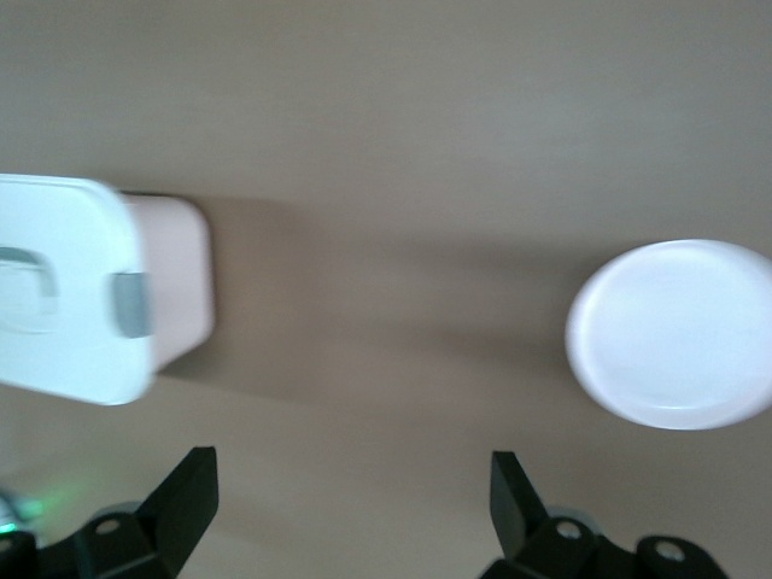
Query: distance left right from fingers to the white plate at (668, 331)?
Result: Right by 282 mm.
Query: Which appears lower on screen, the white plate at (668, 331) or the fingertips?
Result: The fingertips.
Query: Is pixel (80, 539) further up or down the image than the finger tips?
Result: Down.
